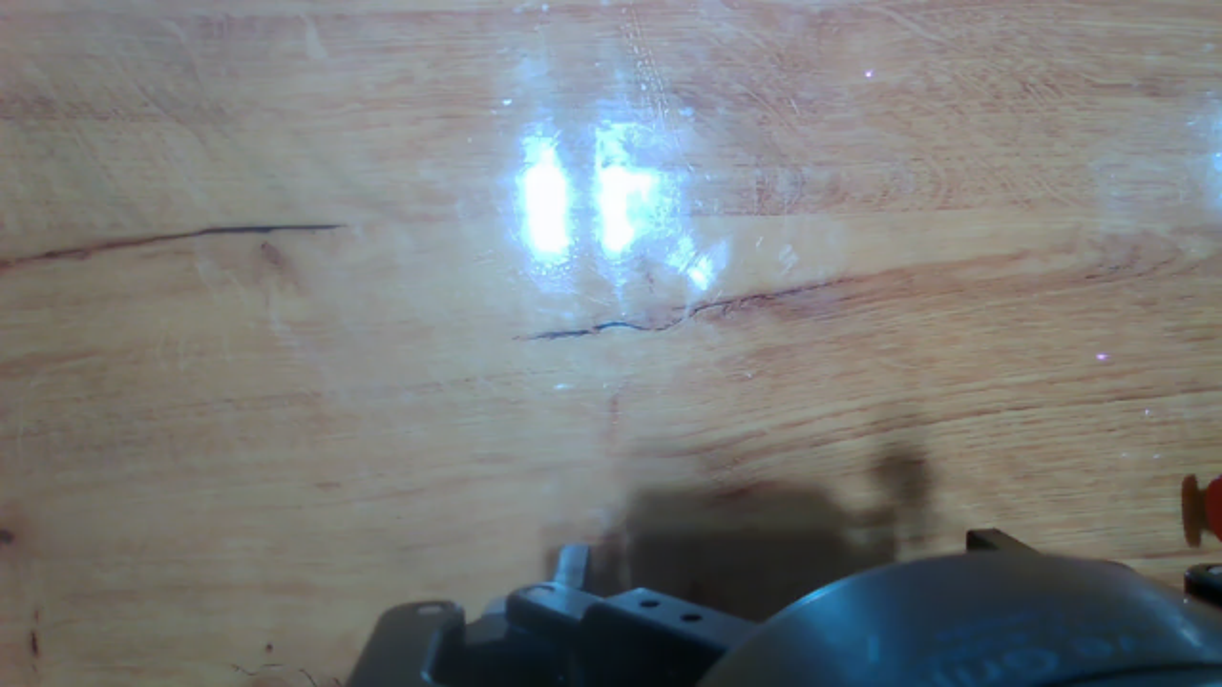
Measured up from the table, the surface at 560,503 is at 0.000 meters.
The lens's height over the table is 0.427 meters.
